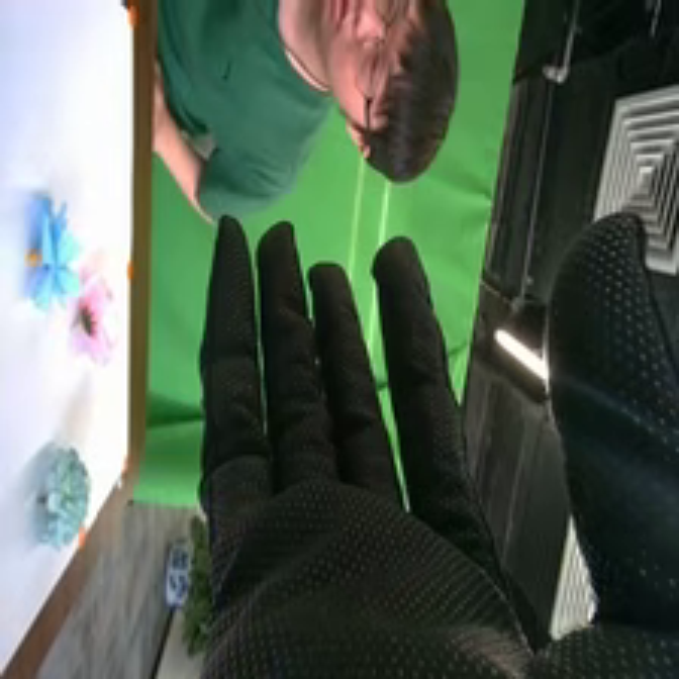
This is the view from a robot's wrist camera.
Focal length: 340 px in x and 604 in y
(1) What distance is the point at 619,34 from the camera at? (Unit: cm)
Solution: 214.0 cm
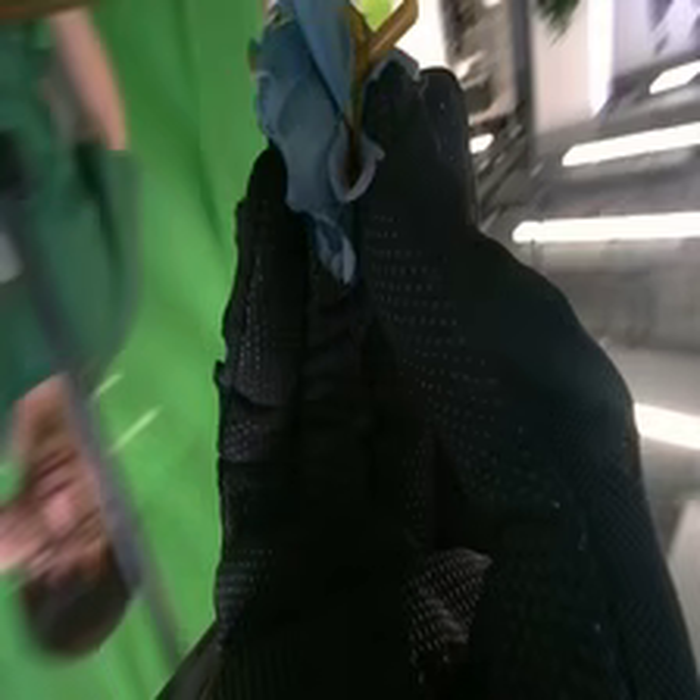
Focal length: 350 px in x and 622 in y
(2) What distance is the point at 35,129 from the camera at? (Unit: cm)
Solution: 61.6 cm
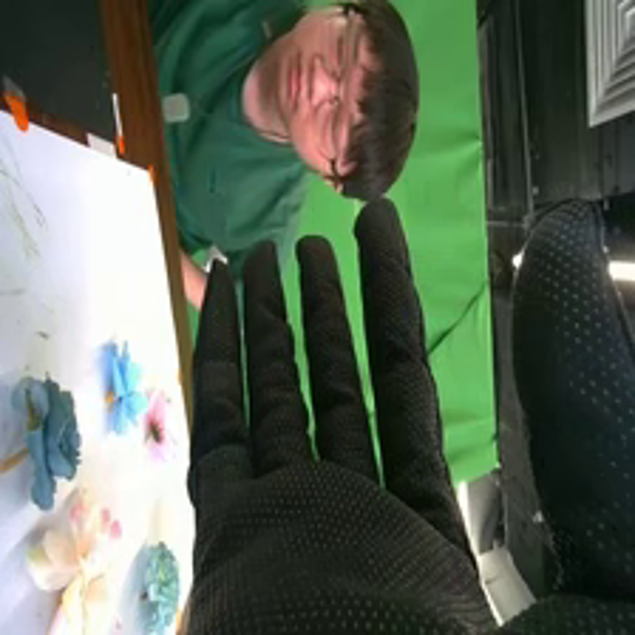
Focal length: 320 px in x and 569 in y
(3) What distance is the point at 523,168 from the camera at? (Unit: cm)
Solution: 258.8 cm
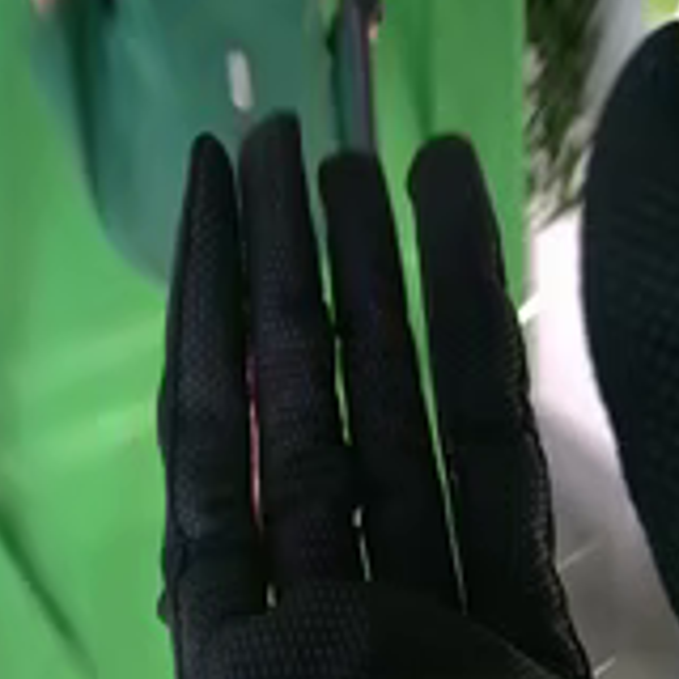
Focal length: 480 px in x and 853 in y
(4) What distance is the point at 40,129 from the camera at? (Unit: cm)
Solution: 116.7 cm
